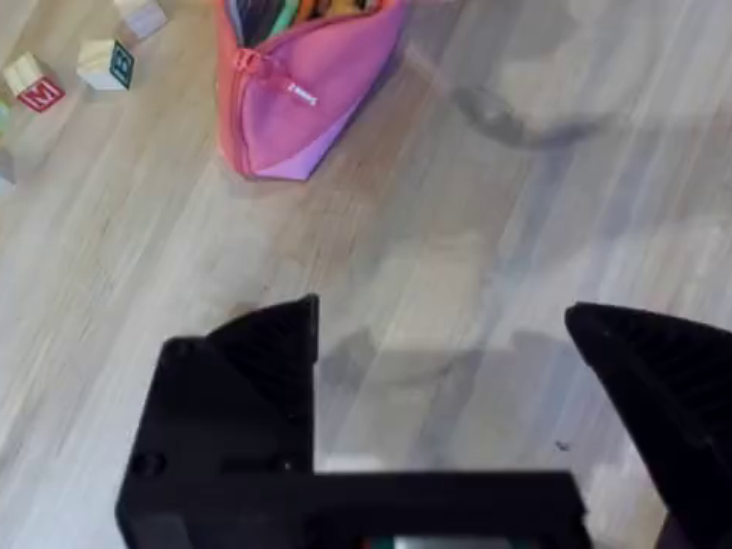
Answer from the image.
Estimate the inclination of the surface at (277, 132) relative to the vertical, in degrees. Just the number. 28
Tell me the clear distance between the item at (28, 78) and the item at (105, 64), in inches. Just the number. 1.2
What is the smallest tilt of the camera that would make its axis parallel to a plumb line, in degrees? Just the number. 15
